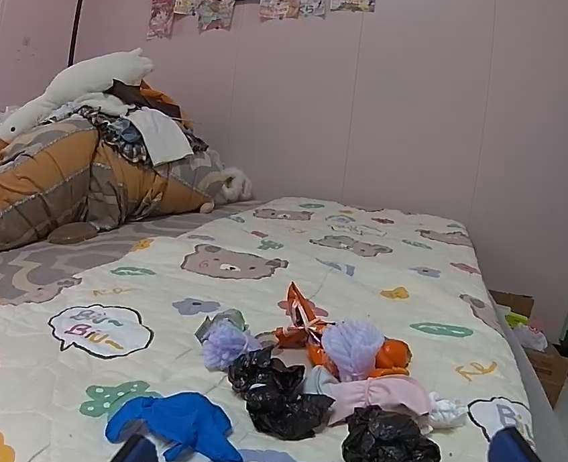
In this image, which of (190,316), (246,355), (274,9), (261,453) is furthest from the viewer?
(274,9)

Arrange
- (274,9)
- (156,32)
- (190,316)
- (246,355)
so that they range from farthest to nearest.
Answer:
1. (156,32)
2. (274,9)
3. (190,316)
4. (246,355)

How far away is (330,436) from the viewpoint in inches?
14.15

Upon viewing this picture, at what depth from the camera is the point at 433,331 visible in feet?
1.969

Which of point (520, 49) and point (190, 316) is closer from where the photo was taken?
point (190, 316)

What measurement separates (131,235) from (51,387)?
36.69 inches

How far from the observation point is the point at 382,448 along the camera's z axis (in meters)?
0.280

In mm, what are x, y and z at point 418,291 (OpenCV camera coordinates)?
(271, 117, 793)

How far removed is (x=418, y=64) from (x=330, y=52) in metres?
0.403

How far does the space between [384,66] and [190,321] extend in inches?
62.53

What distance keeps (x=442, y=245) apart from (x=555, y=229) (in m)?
0.821

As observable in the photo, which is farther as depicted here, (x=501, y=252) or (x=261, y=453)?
(x=501, y=252)

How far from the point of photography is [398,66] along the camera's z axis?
68.78 inches

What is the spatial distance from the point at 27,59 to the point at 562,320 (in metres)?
3.261

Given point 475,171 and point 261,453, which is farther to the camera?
point 475,171

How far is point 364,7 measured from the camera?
5.680ft

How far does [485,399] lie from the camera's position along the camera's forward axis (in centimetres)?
41.4

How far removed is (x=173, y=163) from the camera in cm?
149.8

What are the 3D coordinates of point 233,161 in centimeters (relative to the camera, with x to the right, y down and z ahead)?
(-25.5, -35.9, 207.2)

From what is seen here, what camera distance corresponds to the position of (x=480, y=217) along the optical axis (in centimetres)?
175.0

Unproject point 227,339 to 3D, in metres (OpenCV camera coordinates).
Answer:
(-0.065, 0.121, 0.454)

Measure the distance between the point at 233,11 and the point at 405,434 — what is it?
2.131 metres

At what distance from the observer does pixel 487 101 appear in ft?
5.401
